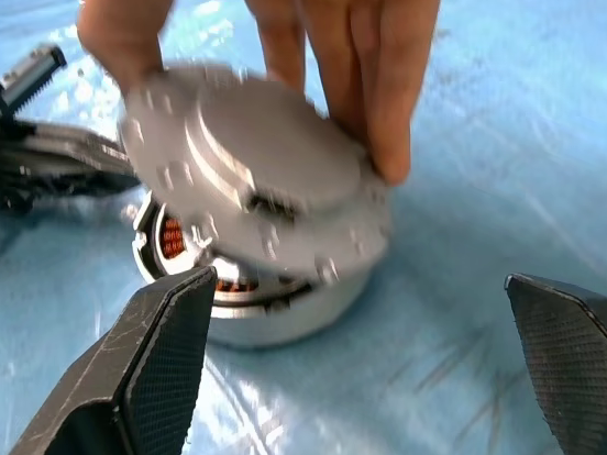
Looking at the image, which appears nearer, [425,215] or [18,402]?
[18,402]

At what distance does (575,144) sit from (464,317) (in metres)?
0.117

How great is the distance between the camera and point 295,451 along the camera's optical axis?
13.8cm

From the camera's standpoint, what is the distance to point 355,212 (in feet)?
0.420

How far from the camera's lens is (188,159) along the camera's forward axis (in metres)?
0.114

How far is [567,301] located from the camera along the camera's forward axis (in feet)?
0.256

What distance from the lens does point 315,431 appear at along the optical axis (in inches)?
5.51

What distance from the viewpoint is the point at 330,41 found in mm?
136

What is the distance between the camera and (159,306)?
0.074m

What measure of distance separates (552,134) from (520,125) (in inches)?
0.63

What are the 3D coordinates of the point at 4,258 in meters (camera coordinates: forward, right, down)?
(0.206, -0.142, 0.015)

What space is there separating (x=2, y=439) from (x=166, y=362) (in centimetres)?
12.4

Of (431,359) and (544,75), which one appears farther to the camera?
(544,75)

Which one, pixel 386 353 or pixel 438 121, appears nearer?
pixel 386 353

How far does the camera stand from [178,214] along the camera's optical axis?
4.24 inches

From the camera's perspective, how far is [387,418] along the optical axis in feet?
0.457

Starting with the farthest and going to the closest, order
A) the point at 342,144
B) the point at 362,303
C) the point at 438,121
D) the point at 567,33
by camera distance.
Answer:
1. the point at 567,33
2. the point at 438,121
3. the point at 362,303
4. the point at 342,144

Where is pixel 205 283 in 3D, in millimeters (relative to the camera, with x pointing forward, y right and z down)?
(90, -20, 12)

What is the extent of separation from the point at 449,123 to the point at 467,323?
0.396 feet

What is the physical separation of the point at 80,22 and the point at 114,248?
108mm

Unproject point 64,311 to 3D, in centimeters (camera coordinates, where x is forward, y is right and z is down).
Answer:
(18.3, -10.2, 3.6)

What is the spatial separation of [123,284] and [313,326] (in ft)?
0.294

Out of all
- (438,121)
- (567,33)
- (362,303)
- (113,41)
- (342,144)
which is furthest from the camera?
(567,33)
